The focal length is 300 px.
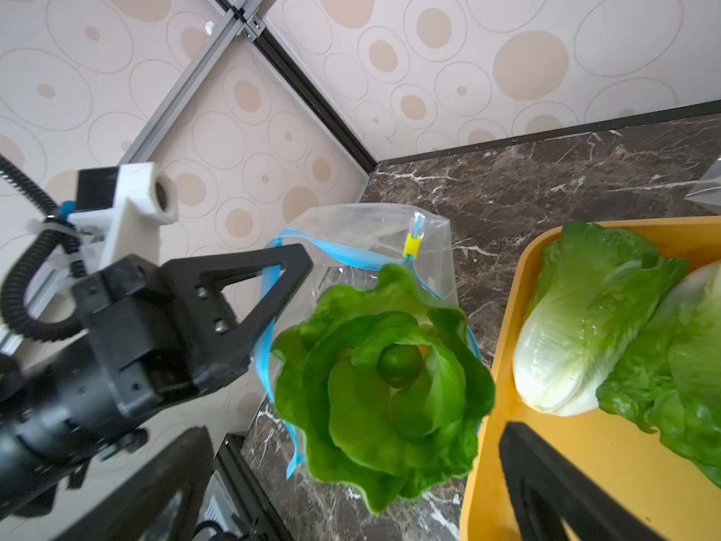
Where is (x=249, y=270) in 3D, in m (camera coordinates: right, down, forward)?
(-0.069, 0.000, 0.187)

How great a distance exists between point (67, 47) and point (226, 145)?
0.252m

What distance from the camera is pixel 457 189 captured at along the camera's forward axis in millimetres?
581

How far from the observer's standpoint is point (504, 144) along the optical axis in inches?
22.43

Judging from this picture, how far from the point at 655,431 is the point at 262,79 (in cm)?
80.1

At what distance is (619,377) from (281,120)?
716 millimetres

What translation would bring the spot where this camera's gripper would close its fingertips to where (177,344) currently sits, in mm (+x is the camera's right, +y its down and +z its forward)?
(-91, -15, 55)

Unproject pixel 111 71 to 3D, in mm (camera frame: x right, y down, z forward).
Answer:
(-411, -306, 487)

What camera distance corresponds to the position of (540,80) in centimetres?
47.7

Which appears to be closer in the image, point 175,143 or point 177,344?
point 177,344

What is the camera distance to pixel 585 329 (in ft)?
0.904

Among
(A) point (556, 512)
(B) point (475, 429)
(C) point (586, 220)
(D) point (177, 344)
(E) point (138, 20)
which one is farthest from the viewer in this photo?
(E) point (138, 20)

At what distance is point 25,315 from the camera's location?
15.4 centimetres

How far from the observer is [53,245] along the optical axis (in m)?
0.172

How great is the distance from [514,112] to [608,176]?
0.201 metres

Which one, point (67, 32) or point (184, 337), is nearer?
point (184, 337)

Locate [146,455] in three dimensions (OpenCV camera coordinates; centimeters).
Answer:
(-42.5, 34.0, 59.1)

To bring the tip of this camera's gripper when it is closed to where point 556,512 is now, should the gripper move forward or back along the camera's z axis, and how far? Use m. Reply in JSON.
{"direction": "back", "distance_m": 0.023}

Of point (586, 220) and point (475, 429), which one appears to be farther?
point (586, 220)

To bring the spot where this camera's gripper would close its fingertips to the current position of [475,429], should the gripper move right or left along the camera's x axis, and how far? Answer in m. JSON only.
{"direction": "right", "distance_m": 0.043}

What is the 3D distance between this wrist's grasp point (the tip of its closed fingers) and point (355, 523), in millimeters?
428

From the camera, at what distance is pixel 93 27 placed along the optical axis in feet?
1.530

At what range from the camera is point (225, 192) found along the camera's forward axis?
62.9 cm

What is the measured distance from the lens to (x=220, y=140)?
60.9cm

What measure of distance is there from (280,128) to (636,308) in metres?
0.688

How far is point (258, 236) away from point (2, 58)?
43.5 centimetres

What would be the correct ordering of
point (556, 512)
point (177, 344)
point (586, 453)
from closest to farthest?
point (556, 512) < point (177, 344) < point (586, 453)
